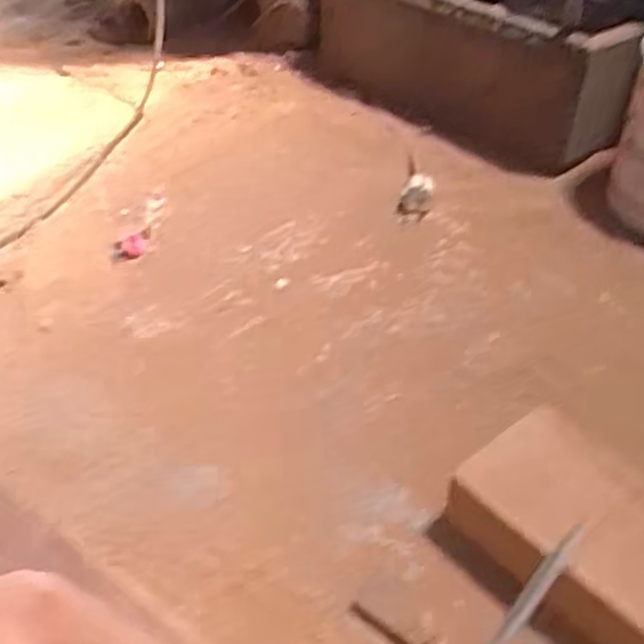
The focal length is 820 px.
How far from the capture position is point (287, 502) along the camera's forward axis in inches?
28.07

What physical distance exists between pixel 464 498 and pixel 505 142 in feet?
2.09

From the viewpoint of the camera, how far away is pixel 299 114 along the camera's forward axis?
123.4 cm

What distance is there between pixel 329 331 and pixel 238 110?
52.1 centimetres

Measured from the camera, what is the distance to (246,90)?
1.31 m

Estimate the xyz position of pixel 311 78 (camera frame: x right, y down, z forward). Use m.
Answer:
(-0.018, -0.394, 1.315)

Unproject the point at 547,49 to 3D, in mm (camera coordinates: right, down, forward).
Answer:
(280, -338, 1015)

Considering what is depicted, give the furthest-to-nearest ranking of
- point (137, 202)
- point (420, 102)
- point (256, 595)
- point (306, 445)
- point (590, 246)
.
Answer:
point (420, 102) > point (137, 202) > point (590, 246) > point (306, 445) > point (256, 595)

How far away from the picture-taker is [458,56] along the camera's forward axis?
111.3cm

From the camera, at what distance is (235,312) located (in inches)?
35.35

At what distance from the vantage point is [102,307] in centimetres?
90.8

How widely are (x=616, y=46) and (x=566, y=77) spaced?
0.07m

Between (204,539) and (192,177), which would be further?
(192,177)

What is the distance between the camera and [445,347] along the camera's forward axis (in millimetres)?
853

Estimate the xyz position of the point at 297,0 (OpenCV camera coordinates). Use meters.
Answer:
(-0.041, -0.535, 1.350)

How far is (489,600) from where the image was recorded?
622 mm

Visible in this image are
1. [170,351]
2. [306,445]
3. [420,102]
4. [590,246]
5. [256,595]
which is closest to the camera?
[256,595]

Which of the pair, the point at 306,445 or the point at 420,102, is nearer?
the point at 306,445

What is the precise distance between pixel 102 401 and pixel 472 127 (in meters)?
0.66

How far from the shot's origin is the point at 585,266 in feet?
3.07

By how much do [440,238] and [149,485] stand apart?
46.1cm

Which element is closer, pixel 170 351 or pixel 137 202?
pixel 170 351

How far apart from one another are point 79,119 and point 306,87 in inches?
14.73
